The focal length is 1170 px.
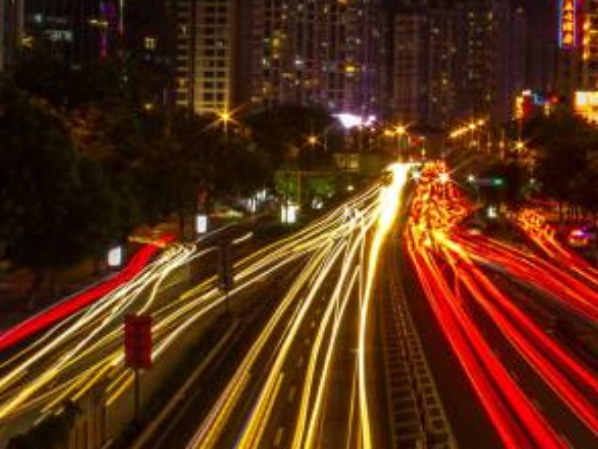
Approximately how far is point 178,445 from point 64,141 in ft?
45.4

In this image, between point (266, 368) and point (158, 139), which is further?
point (158, 139)

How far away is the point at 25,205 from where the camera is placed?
3011cm

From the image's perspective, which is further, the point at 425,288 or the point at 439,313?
the point at 425,288

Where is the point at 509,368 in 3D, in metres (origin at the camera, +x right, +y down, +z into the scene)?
(5.49, 3.77, 30.18)

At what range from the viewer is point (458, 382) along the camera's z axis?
28447 millimetres

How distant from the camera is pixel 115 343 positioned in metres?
33.5

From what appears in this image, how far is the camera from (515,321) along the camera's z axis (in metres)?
38.7

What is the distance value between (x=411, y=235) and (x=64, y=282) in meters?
31.8

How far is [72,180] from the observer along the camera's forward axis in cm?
3394

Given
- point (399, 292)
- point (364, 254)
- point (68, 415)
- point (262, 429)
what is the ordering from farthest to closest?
point (364, 254) → point (399, 292) → point (262, 429) → point (68, 415)

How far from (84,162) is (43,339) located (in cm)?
646

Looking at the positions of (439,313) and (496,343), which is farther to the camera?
(439,313)

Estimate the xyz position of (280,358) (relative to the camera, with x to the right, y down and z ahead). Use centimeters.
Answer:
(-48, 364, 3202)

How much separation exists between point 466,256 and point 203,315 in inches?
1040

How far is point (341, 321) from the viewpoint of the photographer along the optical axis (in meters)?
39.0

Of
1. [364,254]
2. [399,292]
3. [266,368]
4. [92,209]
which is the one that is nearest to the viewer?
[266,368]

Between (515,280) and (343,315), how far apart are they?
44.0ft

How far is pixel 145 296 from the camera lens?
4284 cm

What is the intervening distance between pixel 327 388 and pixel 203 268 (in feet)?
95.1

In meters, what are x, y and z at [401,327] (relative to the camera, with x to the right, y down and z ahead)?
(3.26, 3.29, 37.14)

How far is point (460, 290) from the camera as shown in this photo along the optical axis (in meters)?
47.2

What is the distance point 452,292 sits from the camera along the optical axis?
4672 centimetres
